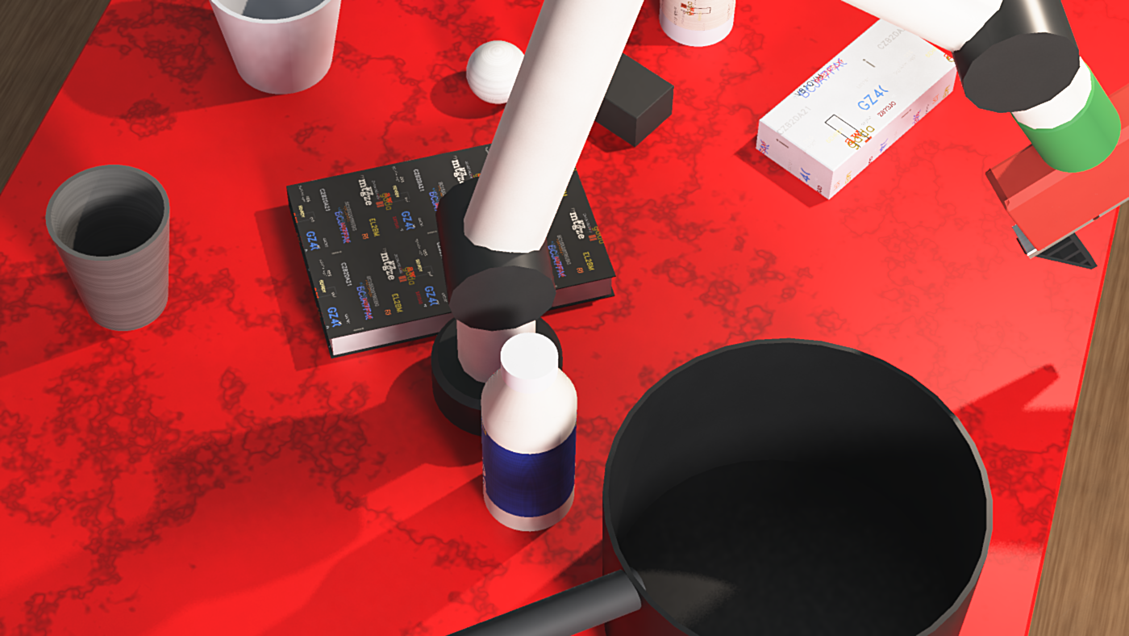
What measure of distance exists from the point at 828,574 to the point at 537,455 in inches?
7.09

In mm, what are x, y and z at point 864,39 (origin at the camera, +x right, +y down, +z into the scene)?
(191, -177, 1545)

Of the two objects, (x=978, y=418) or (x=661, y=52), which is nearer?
(x=978, y=418)

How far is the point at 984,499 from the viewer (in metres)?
1.25

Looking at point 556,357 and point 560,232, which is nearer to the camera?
point 556,357

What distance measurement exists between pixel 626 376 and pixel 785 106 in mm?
214

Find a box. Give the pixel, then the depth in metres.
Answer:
(856, 106), 1.512 metres

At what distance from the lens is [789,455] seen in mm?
1382

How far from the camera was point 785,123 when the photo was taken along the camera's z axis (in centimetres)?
150.3

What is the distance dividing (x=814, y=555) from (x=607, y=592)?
18.7 cm

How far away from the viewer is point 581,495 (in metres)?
1.38

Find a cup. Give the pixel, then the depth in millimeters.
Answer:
[113, 228], 1439 millimeters

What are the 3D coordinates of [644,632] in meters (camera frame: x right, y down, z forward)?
(0.041, 0.160, 1.232)

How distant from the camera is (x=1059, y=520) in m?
2.16

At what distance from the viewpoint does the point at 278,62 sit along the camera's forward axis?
1.52 meters

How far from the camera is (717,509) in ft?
4.48

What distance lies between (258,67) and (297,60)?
0.086 ft

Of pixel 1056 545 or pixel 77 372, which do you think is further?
pixel 1056 545

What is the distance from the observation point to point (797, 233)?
1489mm
